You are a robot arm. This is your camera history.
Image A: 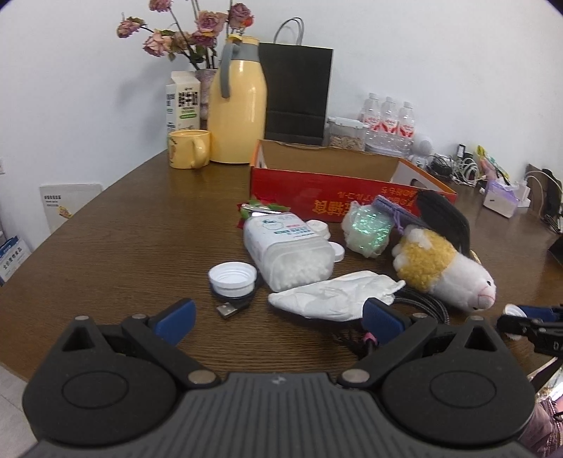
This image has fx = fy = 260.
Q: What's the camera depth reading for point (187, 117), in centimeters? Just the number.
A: 60.8
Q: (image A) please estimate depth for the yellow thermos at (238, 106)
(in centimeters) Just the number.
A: 52.4
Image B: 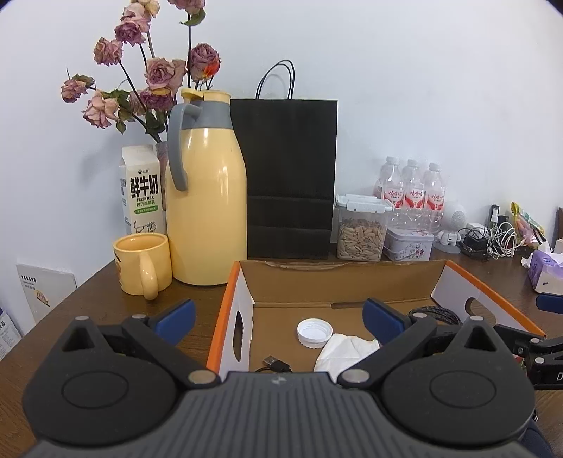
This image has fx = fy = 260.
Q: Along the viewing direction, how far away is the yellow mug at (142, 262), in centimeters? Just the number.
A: 32.9
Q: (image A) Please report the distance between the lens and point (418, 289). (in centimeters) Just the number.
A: 22.6
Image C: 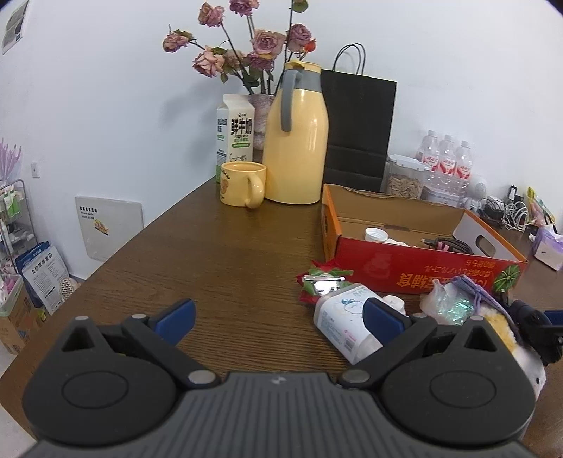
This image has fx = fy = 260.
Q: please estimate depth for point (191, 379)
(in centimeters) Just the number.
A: 5.6
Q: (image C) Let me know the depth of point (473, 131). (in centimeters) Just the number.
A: 63.1
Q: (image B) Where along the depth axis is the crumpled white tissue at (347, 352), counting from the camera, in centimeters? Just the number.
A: 25.5
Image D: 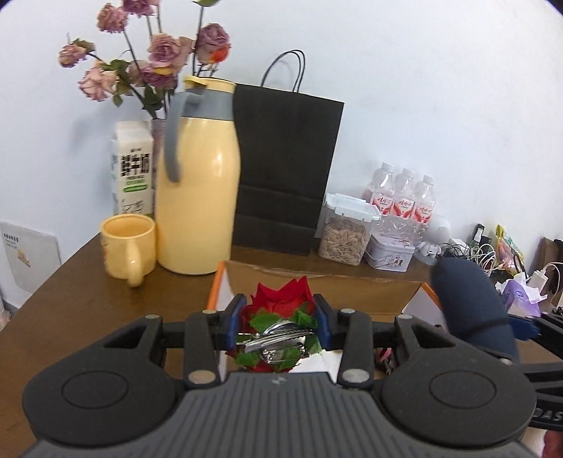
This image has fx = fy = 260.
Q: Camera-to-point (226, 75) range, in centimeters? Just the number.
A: 51.1
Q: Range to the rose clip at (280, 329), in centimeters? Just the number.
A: 12.3
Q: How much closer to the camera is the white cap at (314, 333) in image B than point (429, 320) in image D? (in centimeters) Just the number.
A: 6.3
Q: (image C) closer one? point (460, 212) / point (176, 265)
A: point (176, 265)
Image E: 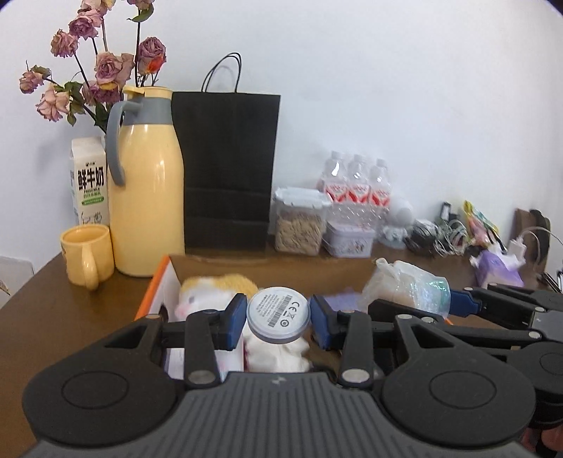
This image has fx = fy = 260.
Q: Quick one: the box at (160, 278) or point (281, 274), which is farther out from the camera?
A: point (281, 274)
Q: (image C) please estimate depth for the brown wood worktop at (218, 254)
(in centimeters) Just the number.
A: 36.3
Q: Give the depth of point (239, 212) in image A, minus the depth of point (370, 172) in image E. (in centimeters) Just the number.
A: -26.7
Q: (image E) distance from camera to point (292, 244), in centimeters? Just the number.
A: 55.5
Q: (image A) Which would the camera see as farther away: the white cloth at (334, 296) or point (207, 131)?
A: point (207, 131)
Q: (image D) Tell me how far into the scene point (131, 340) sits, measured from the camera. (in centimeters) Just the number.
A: 8.0
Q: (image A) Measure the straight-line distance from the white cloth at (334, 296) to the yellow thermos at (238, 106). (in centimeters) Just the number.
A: 49.0
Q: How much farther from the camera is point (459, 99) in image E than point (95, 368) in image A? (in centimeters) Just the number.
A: 55.8
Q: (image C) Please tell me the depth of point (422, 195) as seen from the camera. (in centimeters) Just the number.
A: 66.7
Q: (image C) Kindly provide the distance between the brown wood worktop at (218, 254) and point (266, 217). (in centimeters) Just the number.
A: 15.3
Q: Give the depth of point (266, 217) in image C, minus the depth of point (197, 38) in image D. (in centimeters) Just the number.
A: 16.5
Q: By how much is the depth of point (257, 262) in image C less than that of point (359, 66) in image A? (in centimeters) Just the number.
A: 32.8
